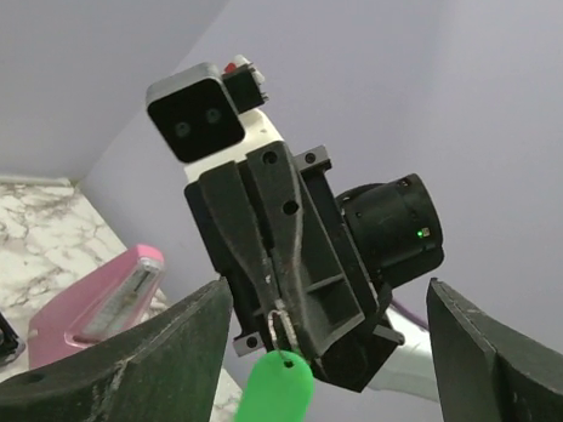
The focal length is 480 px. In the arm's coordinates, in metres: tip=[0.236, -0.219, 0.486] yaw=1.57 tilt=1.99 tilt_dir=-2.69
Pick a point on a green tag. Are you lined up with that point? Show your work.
Green tag: at (276, 400)
Where the gripper would land if it went straight down: (267, 352)
Gap right in the image ~ 0.011 m
Gap up in the image ~ -0.010 m
Image right, in the arm's axes = (cos(yaw), sin(yaw)) = (cos(1.57), sin(1.57)) = (0.001, 1.000)
Image up, in the arm's axes = (-sin(yaw), cos(yaw)) = (-1.000, 0.001)
Move = gap right * image right + gap up * image up = 0.011 * (0.001, 1.000) + (-0.010) * (-1.000, 0.001) = (0.010, 0.011) m
Target = tip + move = (0.236, -0.219) + (0.010, 0.011) = (0.246, -0.208) m
Length of the move = sqrt(0.010**2 + 0.011**2) = 0.015 m
Lined up (within 0.02 m)? 0.015 < 0.02, so yes
